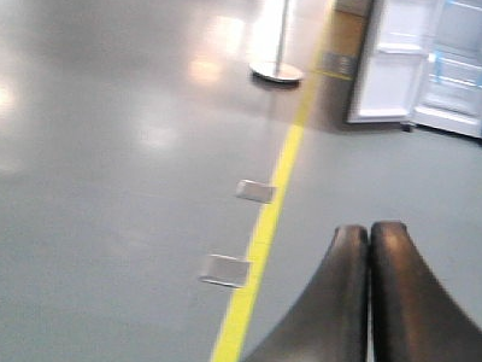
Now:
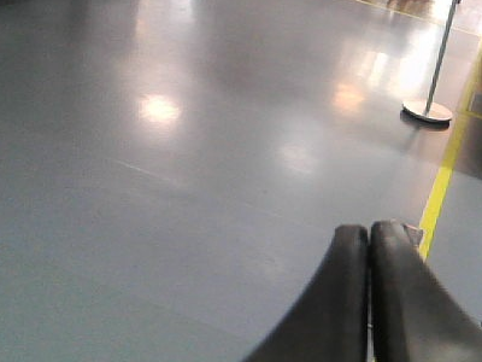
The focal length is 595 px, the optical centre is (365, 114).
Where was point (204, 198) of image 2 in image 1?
[36, 182]
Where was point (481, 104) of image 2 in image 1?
[331, 62]
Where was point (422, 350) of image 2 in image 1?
on the gripper
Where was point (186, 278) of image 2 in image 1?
[21, 265]
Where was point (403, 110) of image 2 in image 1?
[253, 73]
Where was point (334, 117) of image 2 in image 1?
[182, 86]
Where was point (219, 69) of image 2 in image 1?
[45, 45]
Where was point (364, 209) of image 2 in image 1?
[218, 174]
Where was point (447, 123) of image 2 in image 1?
[298, 83]
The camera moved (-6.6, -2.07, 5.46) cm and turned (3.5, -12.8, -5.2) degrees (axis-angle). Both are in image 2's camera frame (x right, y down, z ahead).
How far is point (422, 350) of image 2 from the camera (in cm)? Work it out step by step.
Match in image 1: it moves with the camera, so can't triangulate
Depth ≈ 7.3 cm
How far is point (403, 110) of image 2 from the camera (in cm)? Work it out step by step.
Match in image 1: (253, 73)
Lens distortion: small
With the camera's turn undone = (253, 73) rotated by (-3.5, 12.8, 5.2) degrees = (390, 106)
Parallax in x = 390 - 403 = -13 px
Pixels from centre = 390 - 365 = 25 px
Depth = (focal length · move right - pixels from centre · move ahead) / parallax = (595 · (-6.6) - 25 · 5.46) / (-13) = (-3927 - 136.5) / (-13) = -4063.5 / (-13) = 312.6 cm
